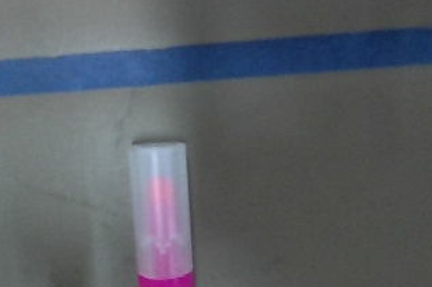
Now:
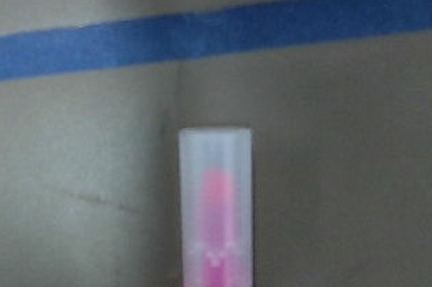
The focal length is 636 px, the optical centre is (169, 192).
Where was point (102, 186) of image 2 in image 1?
[68, 187]
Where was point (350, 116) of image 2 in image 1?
[268, 137]
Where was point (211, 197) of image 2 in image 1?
[153, 199]
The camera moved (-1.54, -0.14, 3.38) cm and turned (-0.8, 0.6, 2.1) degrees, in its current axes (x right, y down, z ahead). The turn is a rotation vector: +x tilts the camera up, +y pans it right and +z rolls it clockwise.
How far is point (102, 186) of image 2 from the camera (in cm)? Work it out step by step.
Match in image 1: (68, 187)
Lens distortion: small
With the camera's turn undone = (68, 187) rotated by (0.8, -0.6, -2.1) degrees = (61, 182)
Parallax in x = 61 − 102 = -41 px
Pixels from centre = 61 − 169 = -108 px
Depth = (focal length × move right − pixels from centre × move ahead) ÷ parallax = (636 × (-1.54) − (-108) × 3.38) ÷ (-41) = (-979.44 − (-365.04)) ÷ (-41) = -614.4 ÷ (-41) = 15.0 cm
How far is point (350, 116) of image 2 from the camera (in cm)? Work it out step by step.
Match in image 1: (268, 137)
Lens distortion: small
With the camera's turn undone = (268, 137) rotated by (0.8, -0.6, -2.1) degrees = (259, 125)
Parallax in x = 259 − 350 = -91 px
Pixels from centre = 259 − 169 = 90 px
Depth = (focal length × move right − pixels from centre × move ahead) ÷ parallax = (636 × (-1.54) − 90 × 3.38) ÷ (-91) = (-979.44 − 304.2) ÷ (-91) = -1283.64 ÷ (-91) = 14.1 cm
